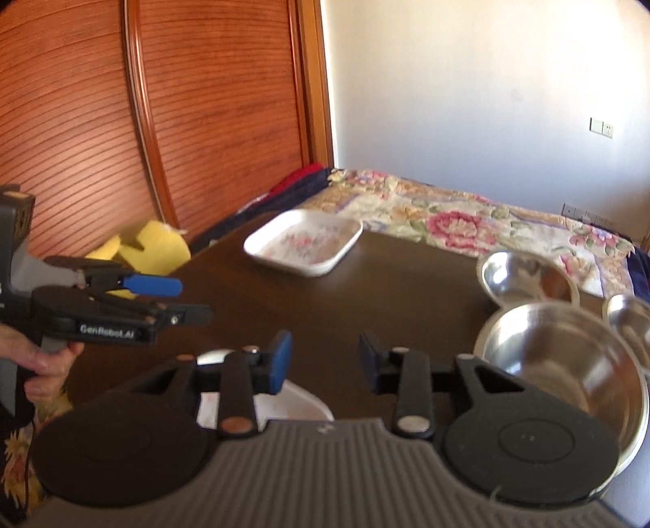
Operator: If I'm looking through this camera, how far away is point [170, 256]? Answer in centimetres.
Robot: 69.9 cm
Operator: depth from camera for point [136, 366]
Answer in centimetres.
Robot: 27.7 cm
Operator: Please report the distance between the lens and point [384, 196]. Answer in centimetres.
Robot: 124.8 cm
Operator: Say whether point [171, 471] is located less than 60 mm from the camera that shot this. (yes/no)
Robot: Yes
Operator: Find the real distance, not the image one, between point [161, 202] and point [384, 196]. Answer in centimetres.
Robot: 87.7 cm
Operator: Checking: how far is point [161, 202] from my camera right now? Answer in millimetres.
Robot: 814 mm
